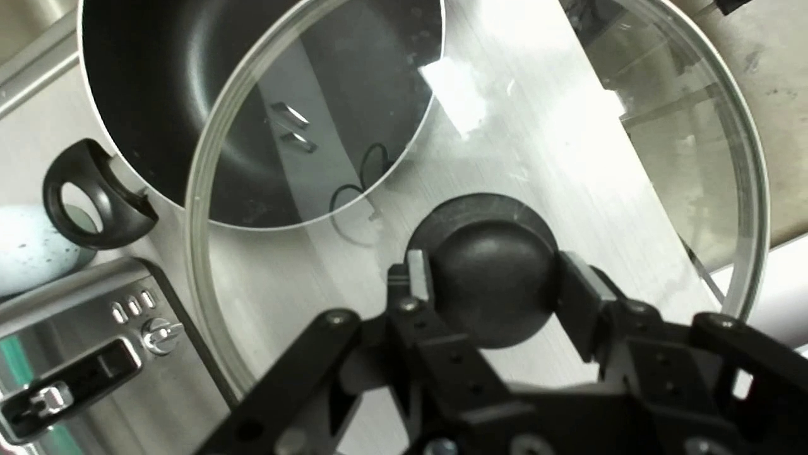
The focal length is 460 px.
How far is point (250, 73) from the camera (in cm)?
20.3
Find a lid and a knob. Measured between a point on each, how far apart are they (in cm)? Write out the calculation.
Lid: at (562, 106), depth ≈ 37.4 cm
Knob: at (164, 330), depth ≈ 42.2 cm
Difference in the image plane ≈ 39.6 cm
Depth difference = 42.2 - 37.4 = 4.8 cm
Total distance = √(difference in the image plane² + depth difference²) = √(39.6² + 4.8²) = 39.9 cm
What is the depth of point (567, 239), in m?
0.388
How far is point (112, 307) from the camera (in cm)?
40.5
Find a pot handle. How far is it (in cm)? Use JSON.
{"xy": [79, 166], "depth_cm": 33.4}
